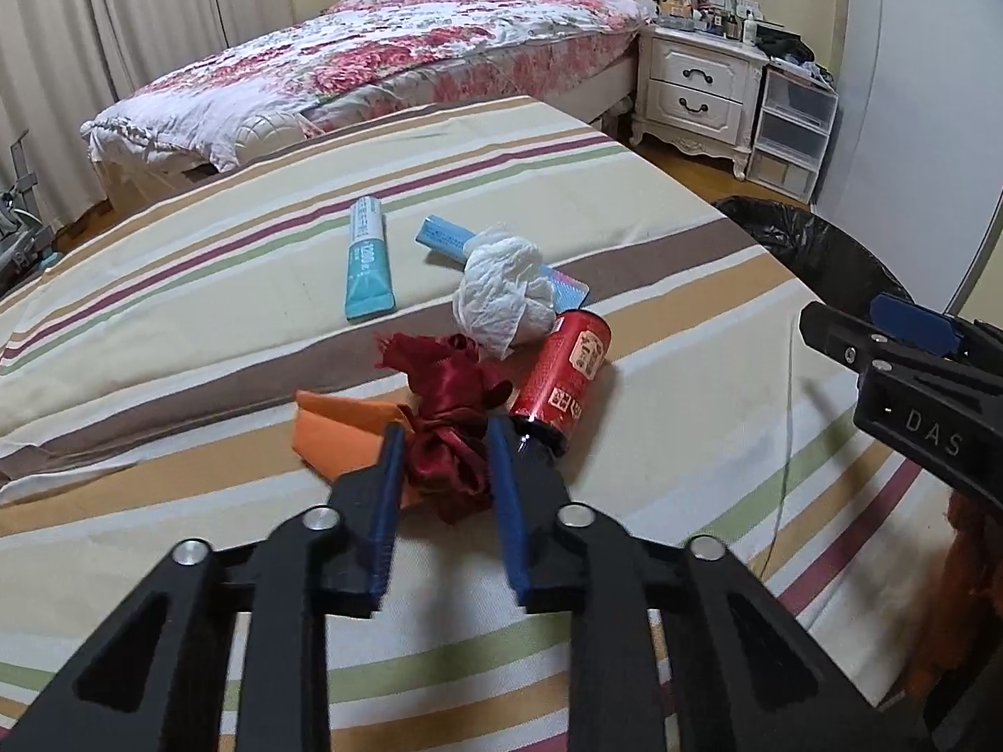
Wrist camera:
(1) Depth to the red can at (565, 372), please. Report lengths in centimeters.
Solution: The camera is 14.2 cm from the red can at (565, 372).
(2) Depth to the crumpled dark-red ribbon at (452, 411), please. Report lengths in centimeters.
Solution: The camera is 12.7 cm from the crumpled dark-red ribbon at (452, 411).
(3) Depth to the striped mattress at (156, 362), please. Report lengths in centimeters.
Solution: The camera is 19.9 cm from the striped mattress at (156, 362).
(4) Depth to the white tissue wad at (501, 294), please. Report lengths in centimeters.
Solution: The camera is 16.3 cm from the white tissue wad at (501, 294).
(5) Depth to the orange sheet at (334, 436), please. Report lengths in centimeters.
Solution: The camera is 13.9 cm from the orange sheet at (334, 436).
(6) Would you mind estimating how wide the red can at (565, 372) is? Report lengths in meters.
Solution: Something like 0.022 m.
